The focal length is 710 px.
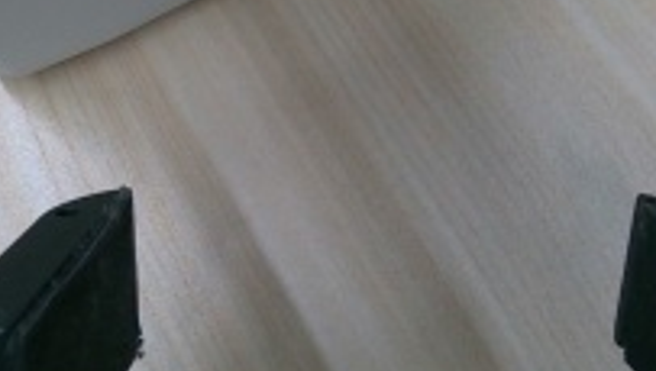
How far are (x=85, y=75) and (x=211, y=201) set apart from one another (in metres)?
0.039

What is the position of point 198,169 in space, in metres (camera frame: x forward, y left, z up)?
(0.141, 0.026, 0.003)

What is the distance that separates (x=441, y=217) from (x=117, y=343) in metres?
0.071

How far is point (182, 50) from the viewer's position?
0.483ft

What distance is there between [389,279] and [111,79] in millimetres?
70

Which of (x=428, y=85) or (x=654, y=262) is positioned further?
(x=428, y=85)

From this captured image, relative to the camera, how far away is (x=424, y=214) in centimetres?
13.9

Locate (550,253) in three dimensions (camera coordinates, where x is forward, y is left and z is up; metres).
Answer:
(0.138, -0.043, -0.013)

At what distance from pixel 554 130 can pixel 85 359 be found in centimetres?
10.3

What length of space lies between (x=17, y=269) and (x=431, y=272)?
83mm

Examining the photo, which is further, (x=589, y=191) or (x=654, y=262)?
(x=589, y=191)

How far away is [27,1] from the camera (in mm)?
116

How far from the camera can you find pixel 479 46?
0.148 metres

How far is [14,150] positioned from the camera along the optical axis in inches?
5.58

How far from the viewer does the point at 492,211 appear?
14.0cm

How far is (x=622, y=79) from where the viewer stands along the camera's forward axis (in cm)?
14.6

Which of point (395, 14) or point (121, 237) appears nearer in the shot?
point (121, 237)

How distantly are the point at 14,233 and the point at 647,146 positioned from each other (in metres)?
0.128

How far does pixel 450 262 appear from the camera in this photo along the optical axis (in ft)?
0.450

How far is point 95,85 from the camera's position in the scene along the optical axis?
14.5 cm

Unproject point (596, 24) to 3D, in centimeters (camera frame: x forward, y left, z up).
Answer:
(14.9, -5.6, 3.4)
